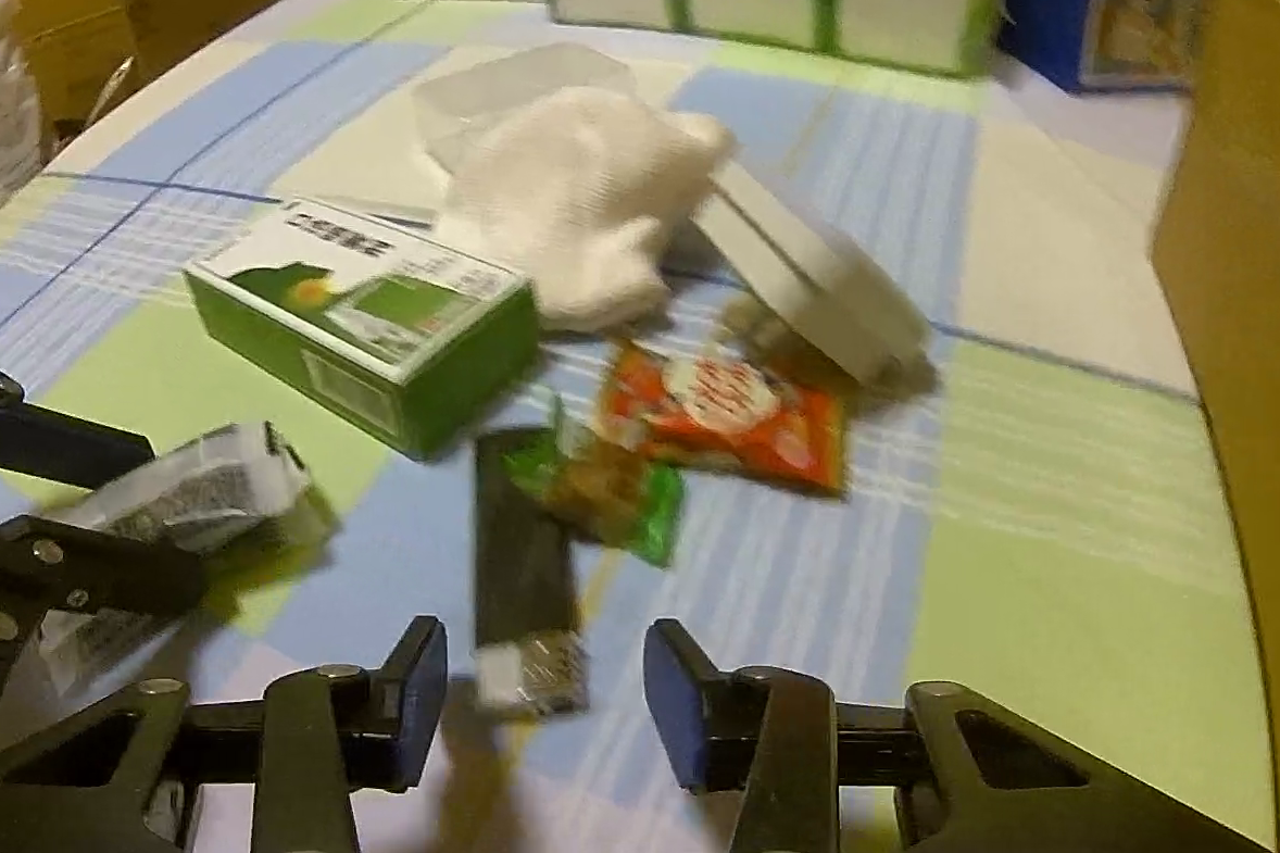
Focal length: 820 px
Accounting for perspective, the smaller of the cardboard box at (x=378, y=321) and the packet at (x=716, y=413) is the packet.
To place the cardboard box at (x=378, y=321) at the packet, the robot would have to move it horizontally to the right in the image.
